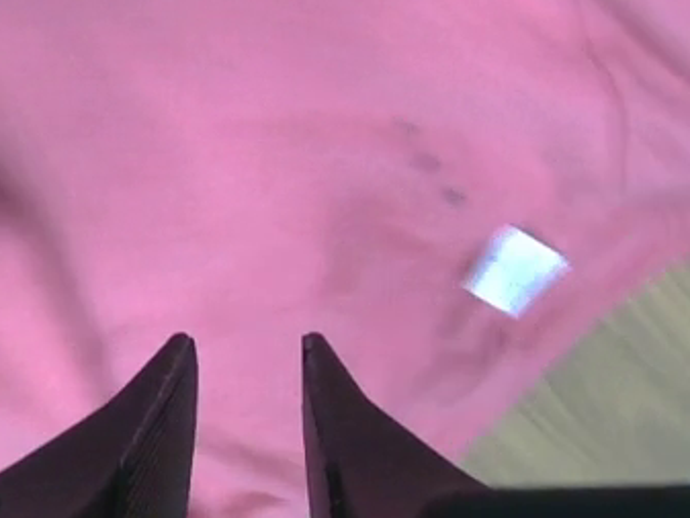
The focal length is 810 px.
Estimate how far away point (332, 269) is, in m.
0.25
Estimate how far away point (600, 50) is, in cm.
22.2
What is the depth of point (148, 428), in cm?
9.8
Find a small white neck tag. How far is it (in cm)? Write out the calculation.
Position in the image: (514, 271)
Endpoints: (497, 307), (538, 241)
Size in pixels = sqrt((538 - 497)^2 + (307 - 241)^2) = 78 px
Real size: about 2.6 cm
Depth = focal length * real size / size in pixels = 810 * 2.6 / 78 = 27.0 cm
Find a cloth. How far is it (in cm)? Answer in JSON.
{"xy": [33, 64], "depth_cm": 20.0}
